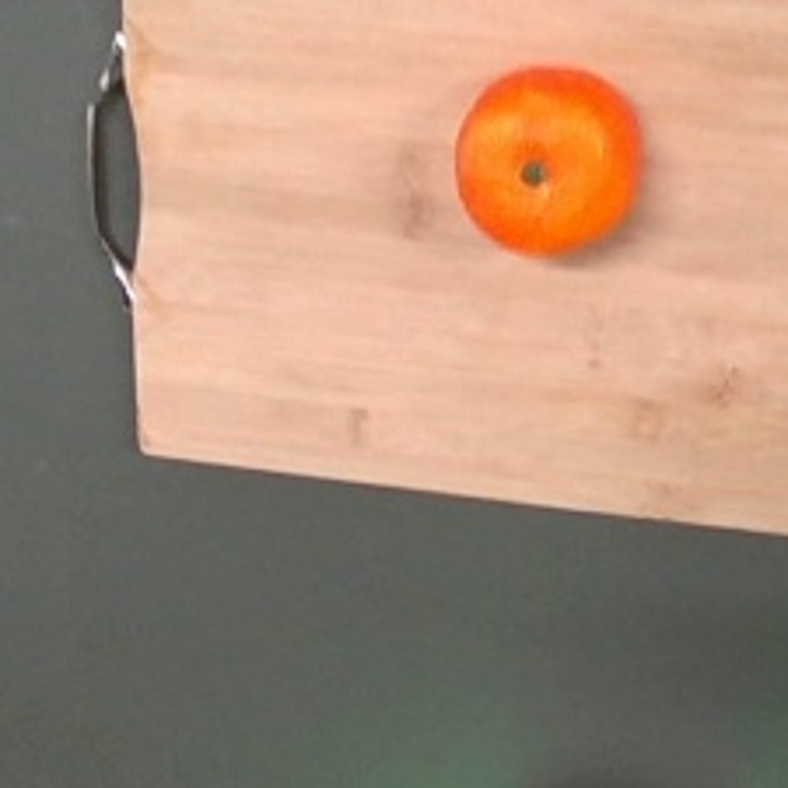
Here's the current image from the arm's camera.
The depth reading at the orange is 47.1 centimetres.
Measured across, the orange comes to 6.5 centimetres.
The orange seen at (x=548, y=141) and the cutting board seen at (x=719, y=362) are 12.7 centimetres apart.
